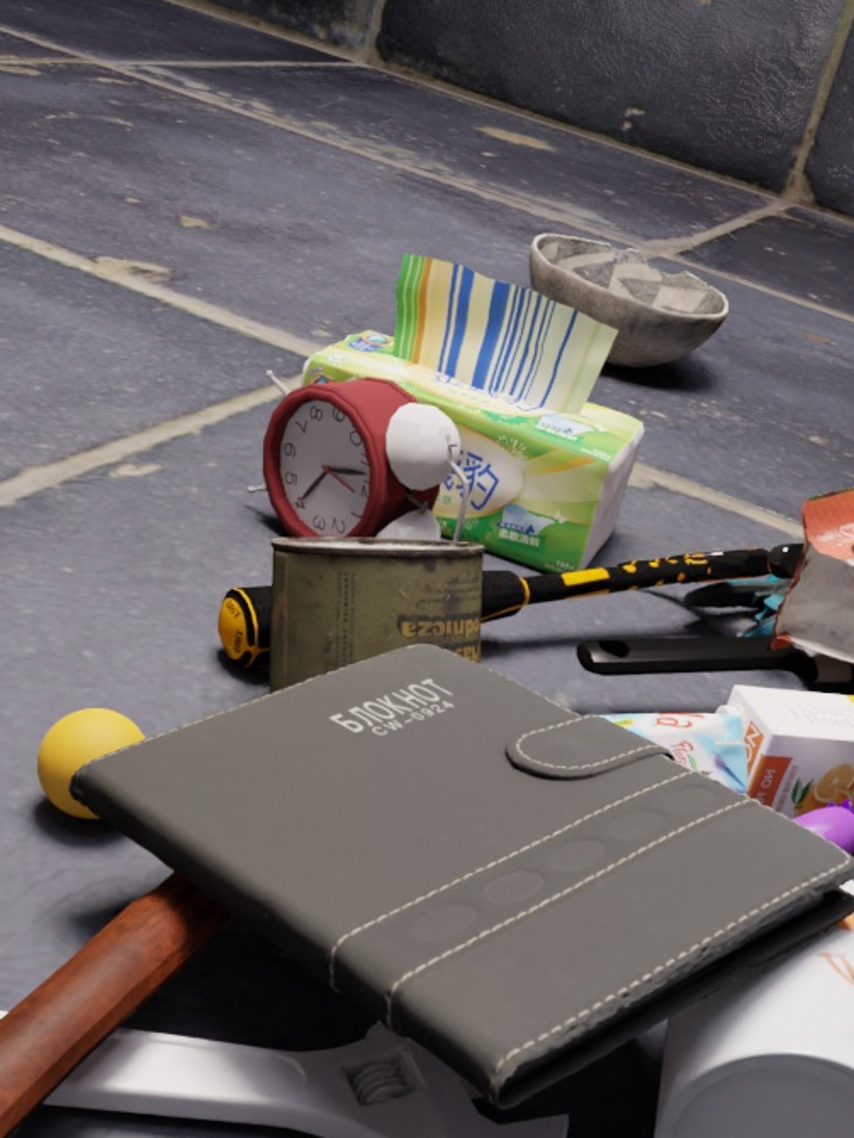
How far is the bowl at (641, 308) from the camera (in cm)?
134.4
